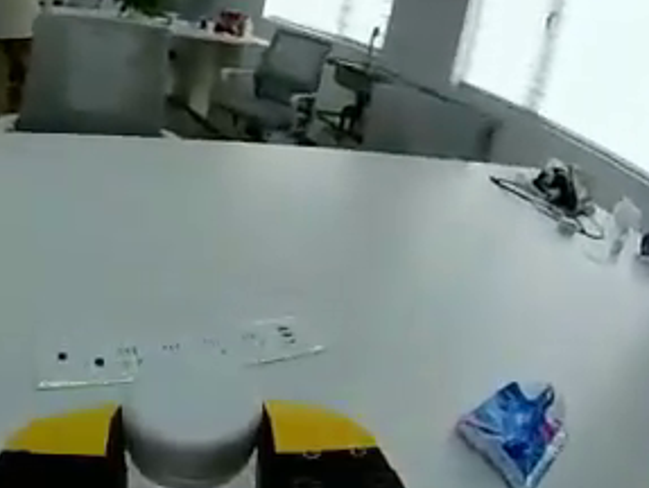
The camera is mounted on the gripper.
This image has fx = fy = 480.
**How much extra distance from the camera does the surface at (523, 125) have compared with the surface at (91, 394)?**
around 208 cm

**How much extra distance from the camera does the surface at (396, 129) have compared with the surface at (102, 276)?**
around 111 cm

**How much extra distance from the camera does the surface at (577, 272) have compared with the surface at (292, 294)?**
around 39 cm

**Say how far the surface at (523, 125) is from the surface at (396, 129).**
around 123 cm

**Measure the straight-line distance from the surface at (577, 272) to the surface at (91, 394).**
around 97 cm

**How far back from the lens is the surface at (301, 62)?**
around 297 cm

